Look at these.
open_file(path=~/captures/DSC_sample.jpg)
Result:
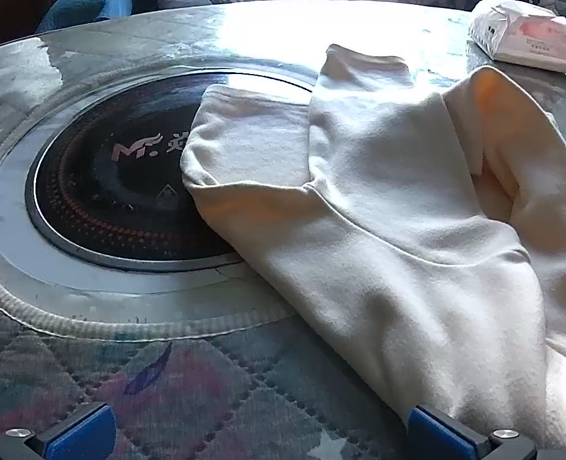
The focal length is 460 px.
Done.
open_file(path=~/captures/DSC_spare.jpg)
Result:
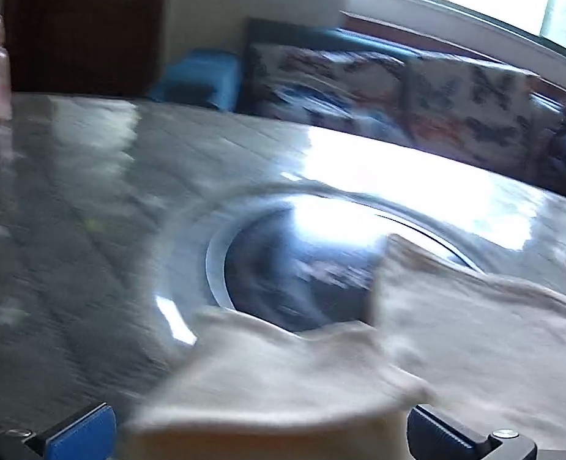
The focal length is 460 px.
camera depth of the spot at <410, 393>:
7.8 in
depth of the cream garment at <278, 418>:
7.0 in
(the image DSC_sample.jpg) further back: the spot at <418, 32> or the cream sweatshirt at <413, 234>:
the spot at <418, 32>
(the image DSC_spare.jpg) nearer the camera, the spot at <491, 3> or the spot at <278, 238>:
the spot at <278, 238>
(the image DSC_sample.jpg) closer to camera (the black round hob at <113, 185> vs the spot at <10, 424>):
the spot at <10, 424>
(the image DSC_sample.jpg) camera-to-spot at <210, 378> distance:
7.0 in
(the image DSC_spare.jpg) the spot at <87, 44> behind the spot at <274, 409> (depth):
70.4 in
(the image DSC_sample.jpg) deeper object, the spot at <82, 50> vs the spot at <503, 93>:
the spot at <82, 50>
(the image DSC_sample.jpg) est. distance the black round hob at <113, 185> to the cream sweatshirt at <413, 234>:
7.2 in
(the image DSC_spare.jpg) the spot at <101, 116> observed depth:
20.7 in
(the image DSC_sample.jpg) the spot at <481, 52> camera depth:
18.1 in
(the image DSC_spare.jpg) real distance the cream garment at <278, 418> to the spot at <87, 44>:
89.4 in
